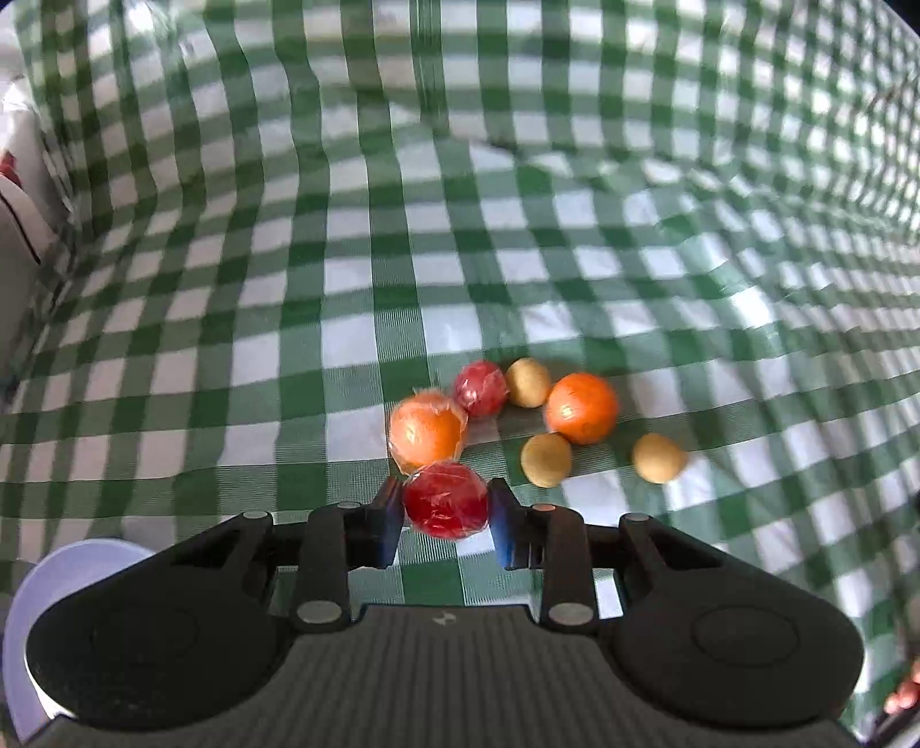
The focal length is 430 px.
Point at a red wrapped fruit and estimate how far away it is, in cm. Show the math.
Location: (445, 500)
Edges: (445, 461), (445, 539)
Apparent size = 539 - 461 = 78 px
True size ≈ 2.5 cm
Distance from the camera = focal length * true size / apparent size = 430 * 2.5 / 78 = 13.8 cm
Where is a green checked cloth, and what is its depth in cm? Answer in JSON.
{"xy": [402, 230], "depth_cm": 30.2}
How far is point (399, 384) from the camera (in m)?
0.237
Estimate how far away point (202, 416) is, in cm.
22.1
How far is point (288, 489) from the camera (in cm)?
20.4
